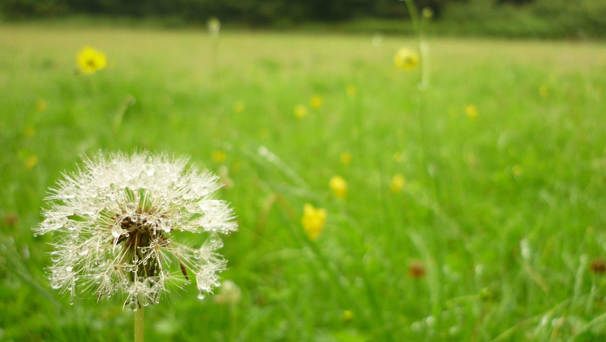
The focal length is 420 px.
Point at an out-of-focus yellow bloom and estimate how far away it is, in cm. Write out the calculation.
Position in the image: (312, 220)
Endpoints: (311, 204), (314, 239)
Span in pixels = sqrt((314 - 311)^2 + (239 - 204)^2) = 35 px
Real span ≈ 1.8 cm
Distance from the camera = focal length * real span / span in pixels = 420 * 1.8 / 35 = 21.6 cm
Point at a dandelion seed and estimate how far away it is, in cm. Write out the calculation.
Position in the image: (134, 228)
Endpoints: (36, 233), (232, 219)
Span in pixels = sqrt((232 - 36)^2 + (233 - 219)^2) = 196 px
Real span ≈ 4.8 cm
Distance from the camera = focal length * real span / span in pixels = 420 * 4.8 / 196 = 10.3 cm
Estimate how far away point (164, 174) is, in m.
0.11
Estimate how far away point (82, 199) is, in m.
0.10
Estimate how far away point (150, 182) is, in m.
0.11
